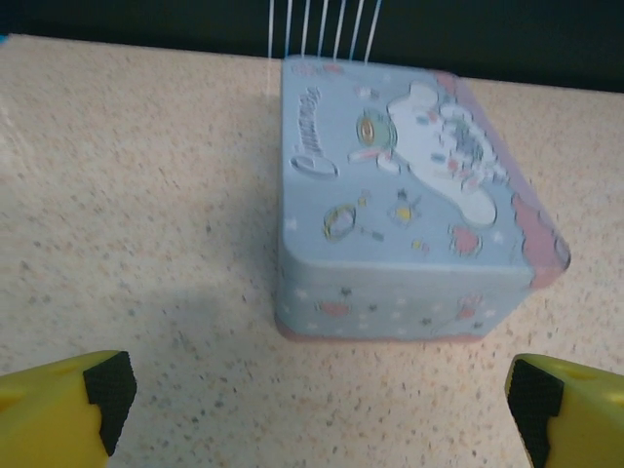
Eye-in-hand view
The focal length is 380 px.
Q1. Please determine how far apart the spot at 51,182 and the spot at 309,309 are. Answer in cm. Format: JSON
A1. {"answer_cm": 21}

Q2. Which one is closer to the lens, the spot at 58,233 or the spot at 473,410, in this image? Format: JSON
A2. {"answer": "spot at 473,410"}

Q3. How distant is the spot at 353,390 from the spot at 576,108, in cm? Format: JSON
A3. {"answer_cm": 43}

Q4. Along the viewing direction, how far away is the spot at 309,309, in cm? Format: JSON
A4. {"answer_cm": 18}

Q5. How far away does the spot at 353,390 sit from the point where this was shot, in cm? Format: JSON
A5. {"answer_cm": 19}

